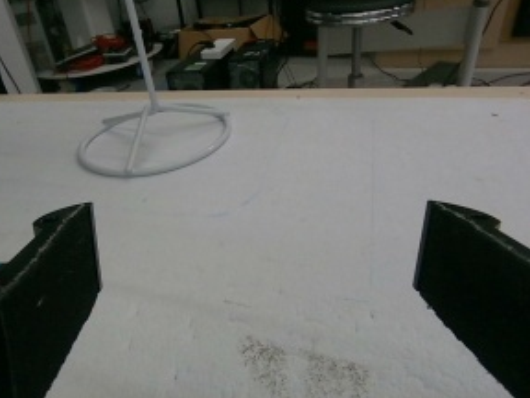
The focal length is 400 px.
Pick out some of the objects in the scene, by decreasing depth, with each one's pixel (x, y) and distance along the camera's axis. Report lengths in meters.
1. cardboard box: [265, 26], 2.397 m
2. white power adapter: [221, 46], 1.650 m
3. black electronic device: [256, 65], 1.602 m
4. black electronic device: [195, 72], 1.481 m

